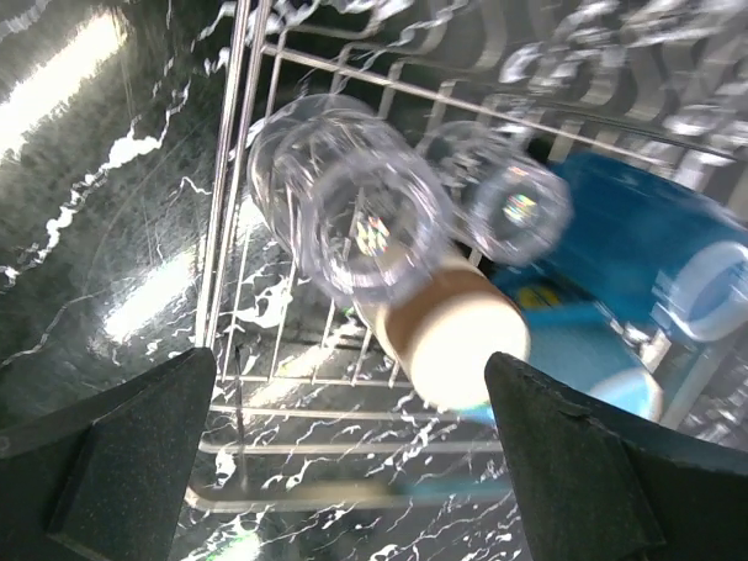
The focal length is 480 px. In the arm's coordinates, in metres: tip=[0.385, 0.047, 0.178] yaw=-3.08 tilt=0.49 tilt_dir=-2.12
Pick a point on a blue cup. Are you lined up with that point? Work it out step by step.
Blue cup: pixel (656, 252)
Going straight down, the gripper lands at: (272, 210)
Gap right in the image ~ 0.165 m
Gap up in the image ~ 0.004 m
Image right, in the arm's axes = (cos(yaw), sin(yaw)) = (cos(-3.08), sin(-3.08)) = (-0.998, -0.062)
Image up, in the arm's axes = (-sin(yaw), cos(yaw)) = (0.062, -0.998)
Move = gap right * image right + gap up * image up = 0.165 * (-0.998, -0.062) + 0.004 * (0.062, -0.998) = (-0.164, -0.014) m
Goal = tip + move = (0.385, 0.047) + (-0.164, -0.014) = (0.221, 0.033) m
Length of the move = sqrt((-0.164)**2 + (-0.014)**2) = 0.165 m
Lined up (within 0.02 m)? 0.165 >= 0.02, so no
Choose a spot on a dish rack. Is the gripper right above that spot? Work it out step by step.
Dish rack: pixel (391, 58)
Going straight down, the gripper lands at: (272, 210)
Gap right in the image ~ 0.073 m
Gap up in the image ~ 0.084 m
Image right, in the arm's axes = (cos(yaw), sin(yaw)) = (cos(-3.08), sin(-3.08)) = (-0.998, -0.062)
Image up, in the arm's axes = (-sin(yaw), cos(yaw)) = (0.062, -0.998)
Move = gap right * image right + gap up * image up = 0.073 * (-0.998, -0.062) + 0.084 * (0.062, -0.998) = (-0.068, -0.088) m
Goal = tip + move = (0.385, 0.047) + (-0.068, -0.088) = (0.317, -0.041) m
Length of the move = sqrt((-0.068)**2 + (-0.088)**2) = 0.111 m
Lined up (within 0.02 m)? 0.111 >= 0.02, so no
